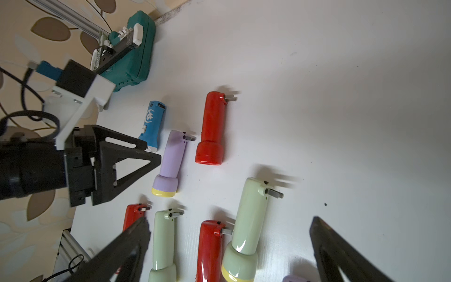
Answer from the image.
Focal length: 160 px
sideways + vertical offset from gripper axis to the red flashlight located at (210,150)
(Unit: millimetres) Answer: It's 32 mm to the left and 43 mm down in the gripper's frame.
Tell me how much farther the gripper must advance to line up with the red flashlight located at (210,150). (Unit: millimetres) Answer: The red flashlight located at (210,150): 159 mm.
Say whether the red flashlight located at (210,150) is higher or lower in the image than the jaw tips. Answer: In the image, the red flashlight located at (210,150) appears higher than the jaw tips.
